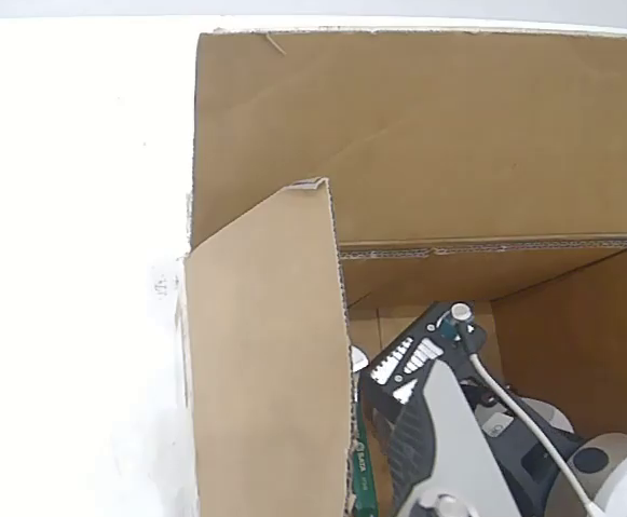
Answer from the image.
If I'm looking through this camera, how far away is the surface at (x=48, y=97)? I need it in inches.
18.8 inches

Of the surface at (x=204, y=407) and the surface at (x=367, y=308), which sits deeper in the scene?
the surface at (x=367, y=308)

From where this photo was taken, how far away is the surface at (x=384, y=21)? I need it in inches.
24.5 inches

